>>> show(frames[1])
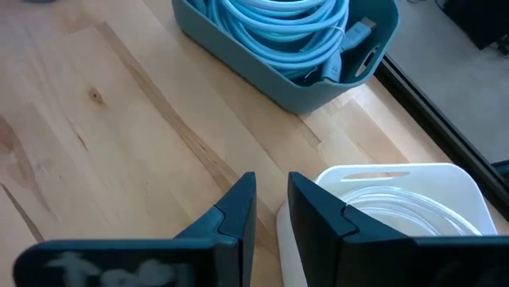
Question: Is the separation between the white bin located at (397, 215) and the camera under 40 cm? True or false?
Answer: true

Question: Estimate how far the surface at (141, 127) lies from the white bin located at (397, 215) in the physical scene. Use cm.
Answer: ~22.1 cm

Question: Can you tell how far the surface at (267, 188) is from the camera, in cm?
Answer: ~23.2 cm

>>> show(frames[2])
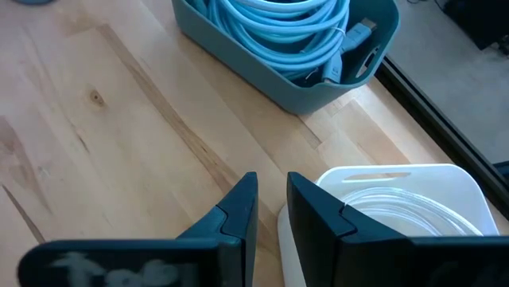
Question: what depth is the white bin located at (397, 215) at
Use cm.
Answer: ~20.1 cm

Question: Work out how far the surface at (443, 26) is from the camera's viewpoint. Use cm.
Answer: ~216.7 cm

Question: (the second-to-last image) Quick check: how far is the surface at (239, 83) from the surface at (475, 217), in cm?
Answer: ~22.3 cm

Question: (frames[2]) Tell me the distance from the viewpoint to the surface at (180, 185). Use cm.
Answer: ~21.3 cm

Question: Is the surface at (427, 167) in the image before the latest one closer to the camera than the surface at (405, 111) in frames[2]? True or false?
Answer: true

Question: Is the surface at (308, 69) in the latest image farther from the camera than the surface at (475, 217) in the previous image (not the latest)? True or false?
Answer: true

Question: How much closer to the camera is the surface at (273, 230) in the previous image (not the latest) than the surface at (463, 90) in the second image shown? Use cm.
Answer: 172.3 cm

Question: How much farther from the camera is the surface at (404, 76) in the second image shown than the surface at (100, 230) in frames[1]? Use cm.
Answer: 12.4 cm

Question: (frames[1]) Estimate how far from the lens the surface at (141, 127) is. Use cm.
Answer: ~22.2 cm

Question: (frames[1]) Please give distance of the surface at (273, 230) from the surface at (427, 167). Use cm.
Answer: ~12.9 cm

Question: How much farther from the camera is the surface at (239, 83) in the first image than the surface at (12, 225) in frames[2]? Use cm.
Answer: 8.9 cm

